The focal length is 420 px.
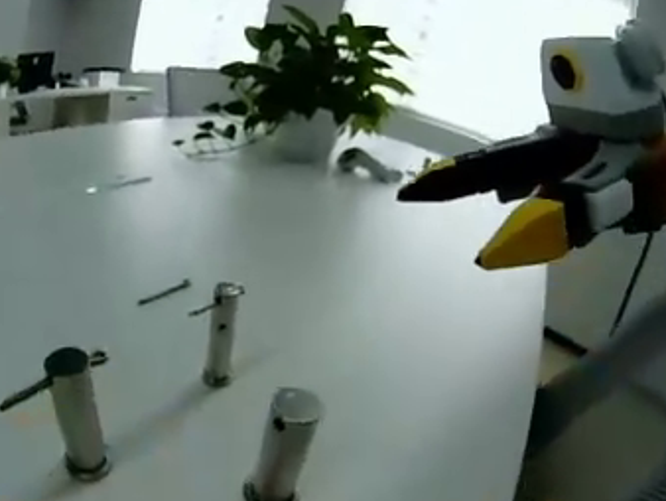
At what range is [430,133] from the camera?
2.40m

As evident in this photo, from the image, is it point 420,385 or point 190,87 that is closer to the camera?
point 420,385

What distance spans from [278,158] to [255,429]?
2.489ft

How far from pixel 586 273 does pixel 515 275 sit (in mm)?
1903

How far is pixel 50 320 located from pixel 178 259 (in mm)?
141

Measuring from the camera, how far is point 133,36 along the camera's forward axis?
3669 millimetres

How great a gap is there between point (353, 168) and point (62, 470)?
876mm

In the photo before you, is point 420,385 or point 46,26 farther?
point 46,26

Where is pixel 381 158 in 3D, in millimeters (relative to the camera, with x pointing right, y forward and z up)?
(147, 1236, 279)

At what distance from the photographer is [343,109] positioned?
818 mm

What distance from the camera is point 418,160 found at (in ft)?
4.78

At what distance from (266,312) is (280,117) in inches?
22.78

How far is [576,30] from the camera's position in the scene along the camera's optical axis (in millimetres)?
1864

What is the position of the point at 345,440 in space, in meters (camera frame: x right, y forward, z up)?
(0.009, 0.215, -0.105)

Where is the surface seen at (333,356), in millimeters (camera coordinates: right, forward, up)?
(1, 287, -74)

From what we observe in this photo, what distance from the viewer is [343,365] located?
0.28m

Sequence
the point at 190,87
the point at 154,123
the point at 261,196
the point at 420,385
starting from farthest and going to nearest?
the point at 190,87
the point at 154,123
the point at 261,196
the point at 420,385

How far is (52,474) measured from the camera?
0.14m

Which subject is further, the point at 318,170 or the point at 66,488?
the point at 318,170

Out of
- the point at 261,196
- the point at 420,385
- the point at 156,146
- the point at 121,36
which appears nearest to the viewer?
the point at 420,385

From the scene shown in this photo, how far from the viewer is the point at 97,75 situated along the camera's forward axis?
10.326 feet

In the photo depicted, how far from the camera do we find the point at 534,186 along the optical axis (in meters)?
0.26

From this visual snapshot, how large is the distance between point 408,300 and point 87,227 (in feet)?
1.12
